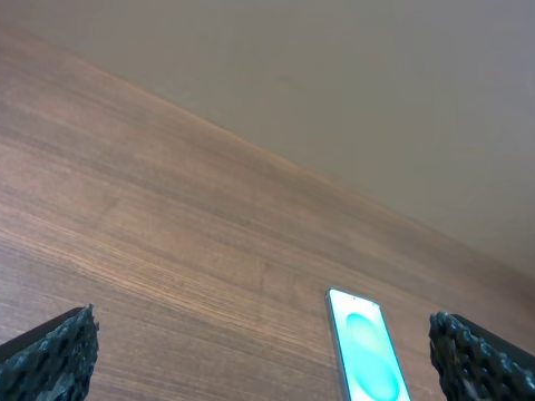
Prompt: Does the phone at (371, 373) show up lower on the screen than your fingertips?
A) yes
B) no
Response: A

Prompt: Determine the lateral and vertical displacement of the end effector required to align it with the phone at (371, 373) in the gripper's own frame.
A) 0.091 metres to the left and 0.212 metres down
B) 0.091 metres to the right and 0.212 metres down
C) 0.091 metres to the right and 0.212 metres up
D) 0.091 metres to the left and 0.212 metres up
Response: B

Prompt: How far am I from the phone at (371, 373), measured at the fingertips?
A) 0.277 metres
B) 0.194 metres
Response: A

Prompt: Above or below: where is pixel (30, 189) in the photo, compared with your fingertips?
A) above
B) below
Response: A

